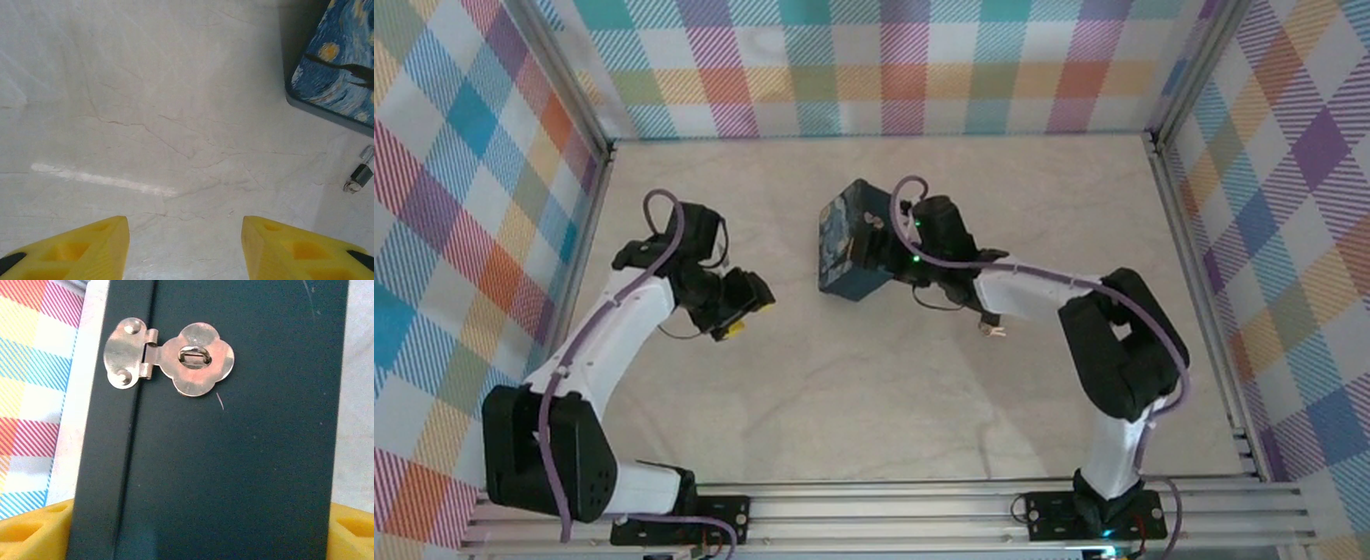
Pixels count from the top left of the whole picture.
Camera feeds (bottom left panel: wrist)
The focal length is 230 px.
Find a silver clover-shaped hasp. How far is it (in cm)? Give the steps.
Pixel: (175, 358)
Edge pixels: (168, 377), (218, 335)
Size in pixels = √((218 − 168)² + (377 − 335)²) = 65 px
True size ≈ 2.1 cm
Depth = focal length × true size ÷ size in pixels = 230 × 2.1 ÷ 65 = 7.4 cm
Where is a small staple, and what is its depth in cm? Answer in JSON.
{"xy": [195, 354], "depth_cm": 7.7}
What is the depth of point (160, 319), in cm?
8.1
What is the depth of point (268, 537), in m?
0.069
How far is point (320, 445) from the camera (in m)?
0.068
